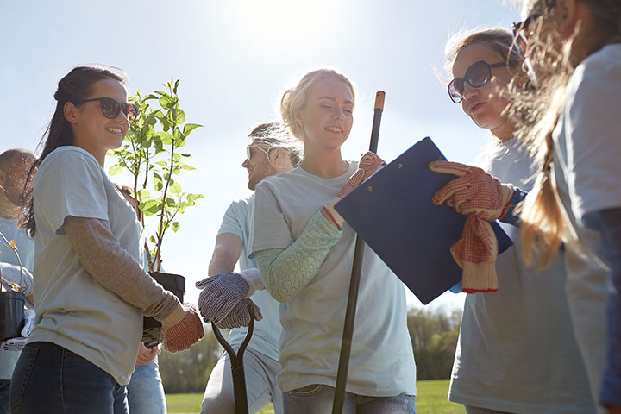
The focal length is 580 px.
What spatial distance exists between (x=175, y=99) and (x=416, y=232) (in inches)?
75.8

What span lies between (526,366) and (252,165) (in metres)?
2.94

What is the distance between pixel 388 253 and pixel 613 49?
1079mm

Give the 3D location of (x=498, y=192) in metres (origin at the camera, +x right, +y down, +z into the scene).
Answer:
(0.59, -0.04, 1.83)

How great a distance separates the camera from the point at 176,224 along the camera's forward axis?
3436 millimetres

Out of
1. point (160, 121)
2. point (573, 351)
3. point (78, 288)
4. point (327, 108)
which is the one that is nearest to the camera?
point (573, 351)

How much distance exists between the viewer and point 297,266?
239 centimetres

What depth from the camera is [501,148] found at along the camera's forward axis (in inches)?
93.5

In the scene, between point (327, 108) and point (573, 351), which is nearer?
point (573, 351)

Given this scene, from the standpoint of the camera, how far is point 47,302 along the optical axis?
88.5 inches

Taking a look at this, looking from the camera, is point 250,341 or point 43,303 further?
point 250,341

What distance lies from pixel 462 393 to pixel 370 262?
71 centimetres

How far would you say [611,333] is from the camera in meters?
1.01

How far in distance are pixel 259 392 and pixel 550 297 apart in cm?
195

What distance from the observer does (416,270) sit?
2.07m

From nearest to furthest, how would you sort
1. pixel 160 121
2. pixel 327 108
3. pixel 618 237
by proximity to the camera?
pixel 618 237
pixel 327 108
pixel 160 121

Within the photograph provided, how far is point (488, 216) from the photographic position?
181cm

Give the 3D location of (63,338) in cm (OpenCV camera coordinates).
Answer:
(-90, 48, 212)

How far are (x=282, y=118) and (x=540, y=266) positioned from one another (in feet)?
6.18

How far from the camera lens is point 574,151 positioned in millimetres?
1137

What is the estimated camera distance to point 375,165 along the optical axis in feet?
8.16

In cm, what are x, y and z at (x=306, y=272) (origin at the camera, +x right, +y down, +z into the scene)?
(-2, 27, 241)
